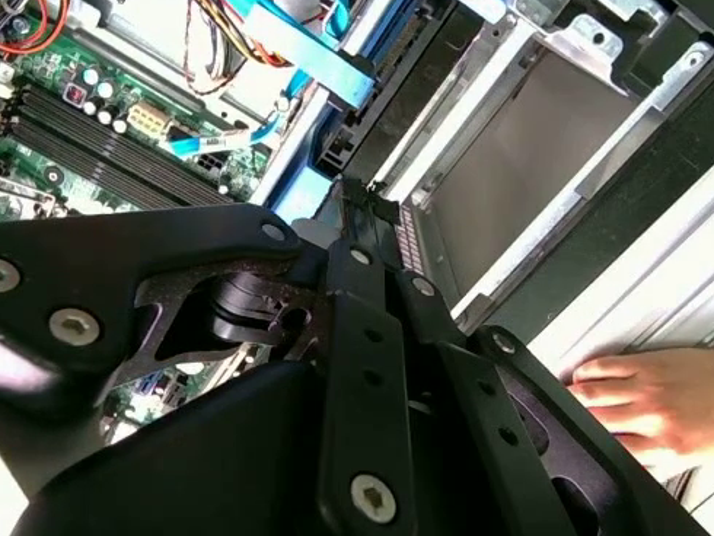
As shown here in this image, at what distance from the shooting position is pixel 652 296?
1.346 ft

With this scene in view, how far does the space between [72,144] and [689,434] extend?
434 millimetres

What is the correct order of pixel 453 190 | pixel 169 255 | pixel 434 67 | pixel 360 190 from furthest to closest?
1. pixel 453 190
2. pixel 434 67
3. pixel 360 190
4. pixel 169 255

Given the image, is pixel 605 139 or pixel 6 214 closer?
pixel 605 139

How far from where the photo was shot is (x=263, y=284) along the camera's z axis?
109 millimetres

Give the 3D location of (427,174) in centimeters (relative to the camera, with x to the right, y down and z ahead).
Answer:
(4.4, -5.9, 36.4)

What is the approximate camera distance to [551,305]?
199 millimetres

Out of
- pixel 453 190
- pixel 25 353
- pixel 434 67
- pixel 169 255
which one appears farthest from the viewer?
pixel 453 190

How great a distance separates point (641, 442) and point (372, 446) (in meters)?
0.391

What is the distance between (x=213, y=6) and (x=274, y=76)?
3.42 inches

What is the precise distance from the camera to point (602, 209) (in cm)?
18.1

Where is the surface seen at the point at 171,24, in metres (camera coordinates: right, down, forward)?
(-0.104, -0.136, 0.312)

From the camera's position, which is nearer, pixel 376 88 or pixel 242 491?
pixel 242 491

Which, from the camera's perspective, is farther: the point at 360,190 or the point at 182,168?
the point at 182,168

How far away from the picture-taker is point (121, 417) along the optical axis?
44.7cm

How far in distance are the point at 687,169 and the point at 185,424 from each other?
0.542 feet

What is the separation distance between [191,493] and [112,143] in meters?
0.309

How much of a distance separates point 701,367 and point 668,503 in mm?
369

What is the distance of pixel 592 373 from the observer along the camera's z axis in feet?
1.401

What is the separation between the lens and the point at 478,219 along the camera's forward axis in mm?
283

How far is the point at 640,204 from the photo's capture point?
0.180m

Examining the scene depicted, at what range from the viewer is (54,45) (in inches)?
12.04

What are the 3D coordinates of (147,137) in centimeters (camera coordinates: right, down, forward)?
(-12.4, -7.7, 33.2)
